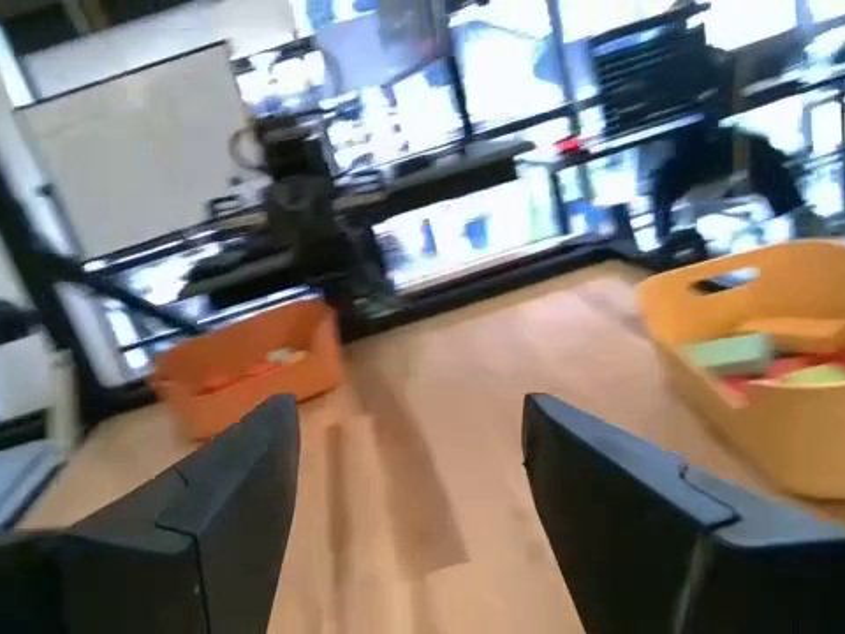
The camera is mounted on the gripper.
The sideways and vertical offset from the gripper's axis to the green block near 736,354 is 25 cm right and 11 cm down.
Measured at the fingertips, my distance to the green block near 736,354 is 39 cm.
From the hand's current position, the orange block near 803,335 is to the right.
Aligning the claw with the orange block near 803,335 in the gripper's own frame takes 30 cm right and 9 cm down.
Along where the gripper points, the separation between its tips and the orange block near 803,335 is 27 cm.
